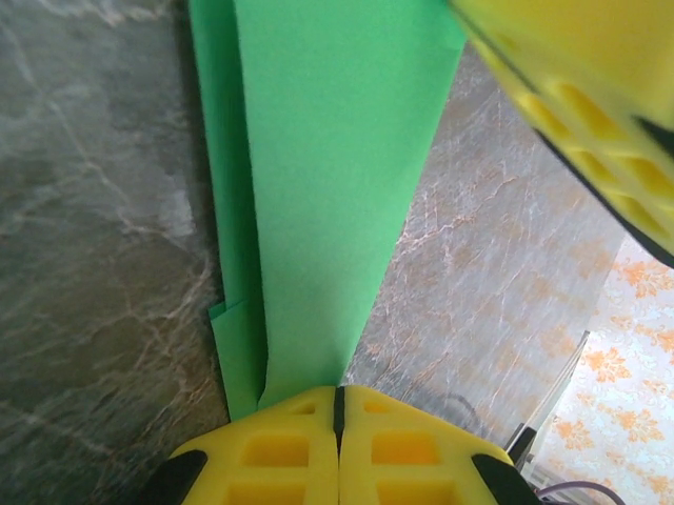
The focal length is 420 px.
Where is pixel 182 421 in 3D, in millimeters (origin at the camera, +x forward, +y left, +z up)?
(65, 23, -26)

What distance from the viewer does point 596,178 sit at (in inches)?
2.69

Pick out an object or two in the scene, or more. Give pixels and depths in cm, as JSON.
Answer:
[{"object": "paper", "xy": [328, 169], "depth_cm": 6.3}]

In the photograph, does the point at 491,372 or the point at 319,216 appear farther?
the point at 491,372

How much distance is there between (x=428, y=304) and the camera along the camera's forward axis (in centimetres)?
11.9

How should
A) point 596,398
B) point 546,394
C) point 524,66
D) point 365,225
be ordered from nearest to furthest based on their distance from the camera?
1. point 524,66
2. point 365,225
3. point 546,394
4. point 596,398

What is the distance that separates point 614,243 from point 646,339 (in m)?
0.219

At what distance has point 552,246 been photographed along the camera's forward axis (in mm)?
208

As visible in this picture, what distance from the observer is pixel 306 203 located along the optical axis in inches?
2.48

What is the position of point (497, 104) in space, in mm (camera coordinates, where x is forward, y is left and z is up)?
(105, -42, 38)

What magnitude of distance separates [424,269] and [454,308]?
0.034 metres

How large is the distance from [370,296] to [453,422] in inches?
5.38

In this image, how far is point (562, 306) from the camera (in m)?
0.306

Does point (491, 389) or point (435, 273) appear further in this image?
point (491, 389)

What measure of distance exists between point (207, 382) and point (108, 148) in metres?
0.039

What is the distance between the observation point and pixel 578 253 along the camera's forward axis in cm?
27.2

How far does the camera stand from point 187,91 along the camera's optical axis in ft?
0.152

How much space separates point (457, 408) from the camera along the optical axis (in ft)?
0.617
